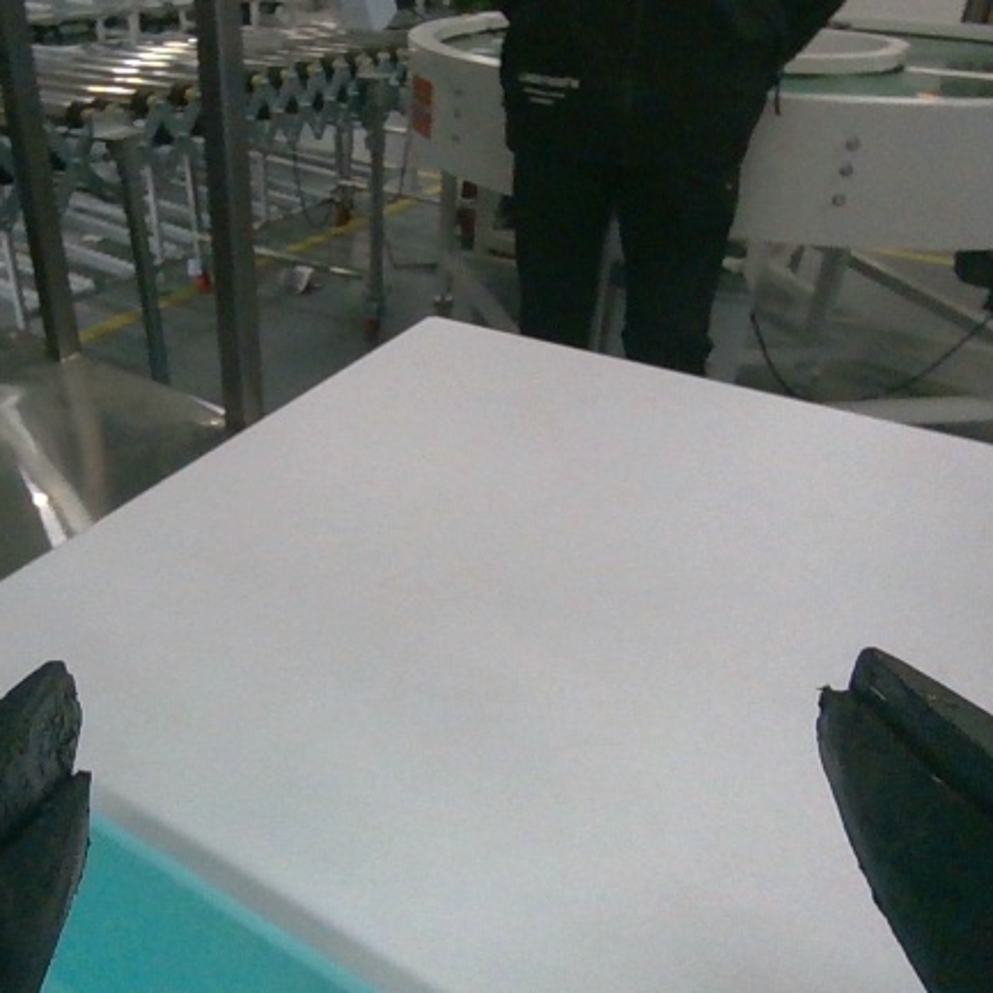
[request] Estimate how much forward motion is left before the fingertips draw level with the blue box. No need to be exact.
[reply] about 77 millimeters
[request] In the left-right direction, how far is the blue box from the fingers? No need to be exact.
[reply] left by 49 millimeters
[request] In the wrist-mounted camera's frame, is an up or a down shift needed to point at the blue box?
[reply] down
